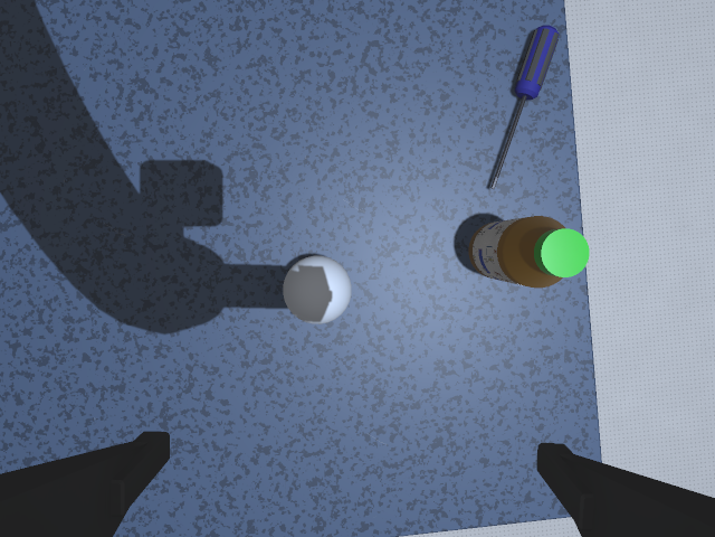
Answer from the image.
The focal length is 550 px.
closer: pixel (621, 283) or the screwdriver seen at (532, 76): The screwdriver seen at (532, 76)
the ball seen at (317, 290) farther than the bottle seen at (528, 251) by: 6.8 cm
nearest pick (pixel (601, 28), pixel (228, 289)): Pixel (228, 289)
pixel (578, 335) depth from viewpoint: 48.9 cm
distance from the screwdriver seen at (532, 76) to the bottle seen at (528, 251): 18.3 cm
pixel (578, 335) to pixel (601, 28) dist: 86.9 cm
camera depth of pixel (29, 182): 47.0 cm
